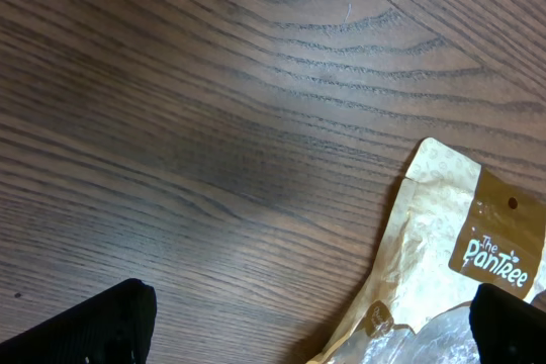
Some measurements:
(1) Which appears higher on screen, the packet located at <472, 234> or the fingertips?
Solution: The packet located at <472, 234>.
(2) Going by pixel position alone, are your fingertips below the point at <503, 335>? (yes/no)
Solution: No.
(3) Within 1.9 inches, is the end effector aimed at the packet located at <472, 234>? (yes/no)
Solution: No.
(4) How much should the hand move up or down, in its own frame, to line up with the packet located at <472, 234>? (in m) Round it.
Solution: down: 0.04
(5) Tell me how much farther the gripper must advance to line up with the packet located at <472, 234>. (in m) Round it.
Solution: 0.09
